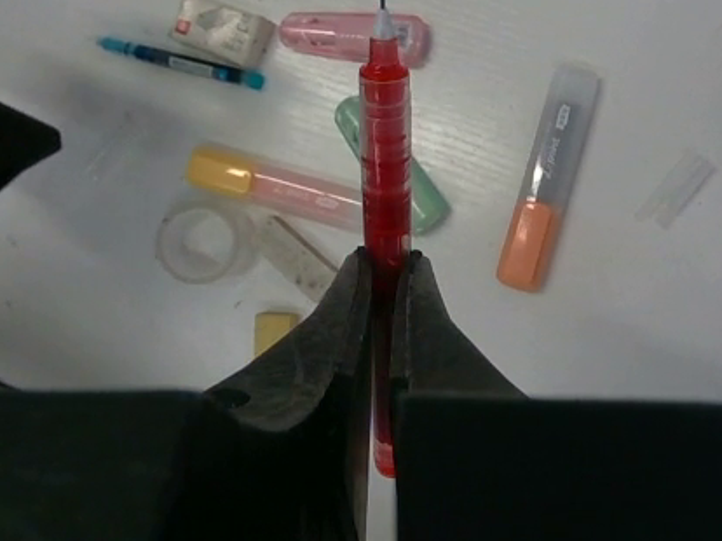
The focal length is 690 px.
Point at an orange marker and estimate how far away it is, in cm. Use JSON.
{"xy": [572, 93], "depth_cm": 35.1}
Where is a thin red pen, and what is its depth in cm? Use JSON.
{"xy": [384, 79], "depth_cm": 12.4}
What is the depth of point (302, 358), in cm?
8.8
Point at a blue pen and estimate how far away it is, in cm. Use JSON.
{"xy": [154, 56], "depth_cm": 41.1}
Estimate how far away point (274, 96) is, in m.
0.398
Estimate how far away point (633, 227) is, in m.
0.347
